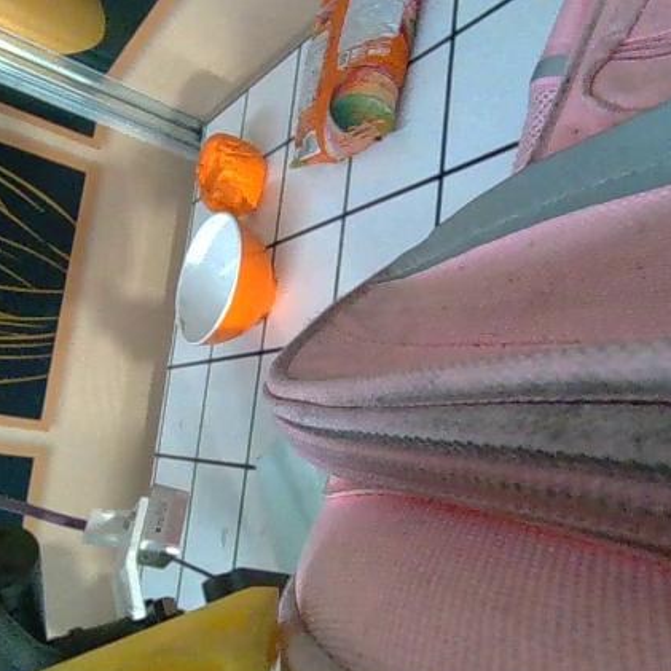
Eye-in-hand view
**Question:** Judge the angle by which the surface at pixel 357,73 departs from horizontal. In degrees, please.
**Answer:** 10

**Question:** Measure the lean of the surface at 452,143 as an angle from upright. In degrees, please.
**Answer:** 90

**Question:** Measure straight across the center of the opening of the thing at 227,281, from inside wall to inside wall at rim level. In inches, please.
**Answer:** 4

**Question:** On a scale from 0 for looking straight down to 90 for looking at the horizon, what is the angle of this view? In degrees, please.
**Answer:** 54

